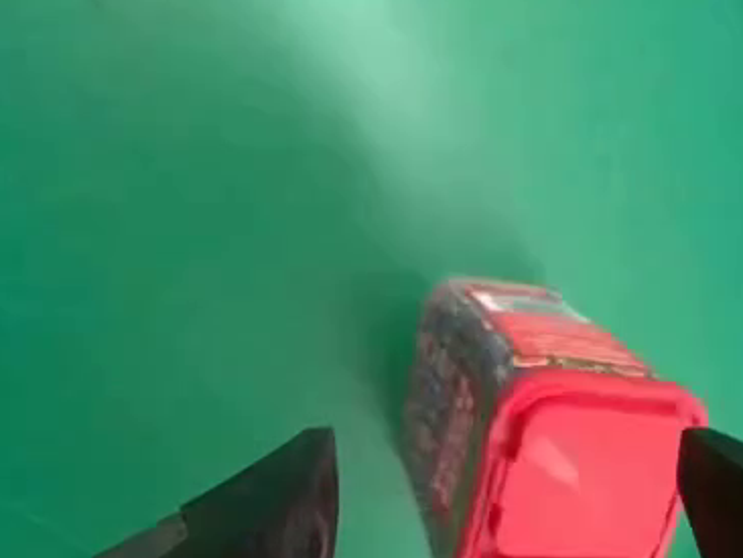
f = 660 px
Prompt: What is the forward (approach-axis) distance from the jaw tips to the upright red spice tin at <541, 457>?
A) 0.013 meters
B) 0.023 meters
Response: A

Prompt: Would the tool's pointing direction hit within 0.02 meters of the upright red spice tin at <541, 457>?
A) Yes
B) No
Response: A

